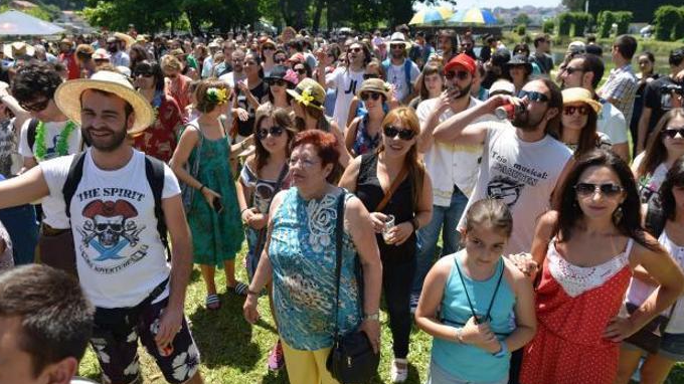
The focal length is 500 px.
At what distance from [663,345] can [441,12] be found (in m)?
22.9

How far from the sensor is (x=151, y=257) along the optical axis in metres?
2.70

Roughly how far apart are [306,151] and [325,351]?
111 centimetres

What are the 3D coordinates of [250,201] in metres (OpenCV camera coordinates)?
(-0.74, 0.08, 4.13)

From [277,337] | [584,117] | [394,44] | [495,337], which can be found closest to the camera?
[495,337]

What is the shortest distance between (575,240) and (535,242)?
0.24 metres

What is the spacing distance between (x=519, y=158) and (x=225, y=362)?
8.82 feet

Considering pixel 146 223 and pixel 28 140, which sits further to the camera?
pixel 28 140

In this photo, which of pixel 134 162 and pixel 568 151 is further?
pixel 568 151

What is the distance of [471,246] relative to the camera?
2.44m

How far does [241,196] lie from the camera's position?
3963 millimetres

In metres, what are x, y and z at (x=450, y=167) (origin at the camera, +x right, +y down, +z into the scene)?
(0.88, -0.20, 4.10)

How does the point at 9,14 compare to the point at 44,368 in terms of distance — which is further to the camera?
the point at 9,14

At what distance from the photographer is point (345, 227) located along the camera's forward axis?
8.56 feet

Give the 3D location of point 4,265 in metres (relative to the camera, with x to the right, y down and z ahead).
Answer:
(-1.73, 0.38, 2.60)

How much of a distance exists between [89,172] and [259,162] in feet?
4.88

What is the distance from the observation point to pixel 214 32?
31.4 m

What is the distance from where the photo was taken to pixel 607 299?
2.51 m

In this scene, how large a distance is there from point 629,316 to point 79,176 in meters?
2.99

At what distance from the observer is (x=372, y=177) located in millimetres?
3302

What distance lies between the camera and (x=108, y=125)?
2556mm

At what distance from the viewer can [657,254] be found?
245 centimetres

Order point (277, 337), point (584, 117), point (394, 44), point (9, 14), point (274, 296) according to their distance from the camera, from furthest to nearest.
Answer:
point (9, 14) → point (394, 44) → point (277, 337) → point (584, 117) → point (274, 296)
